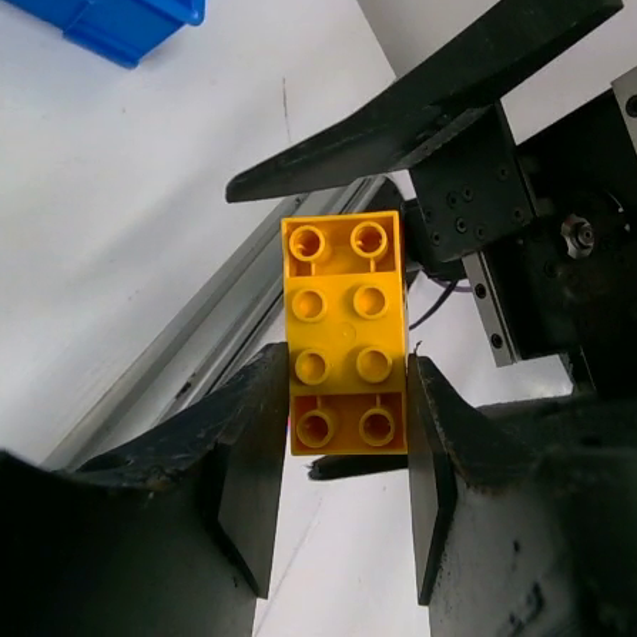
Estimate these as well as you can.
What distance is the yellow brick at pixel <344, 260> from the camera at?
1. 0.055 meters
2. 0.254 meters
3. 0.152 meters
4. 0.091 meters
3.
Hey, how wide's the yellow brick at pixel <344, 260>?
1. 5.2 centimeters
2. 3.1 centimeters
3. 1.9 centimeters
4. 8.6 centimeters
2.
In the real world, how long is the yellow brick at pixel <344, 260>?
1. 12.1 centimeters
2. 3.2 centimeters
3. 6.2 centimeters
3.
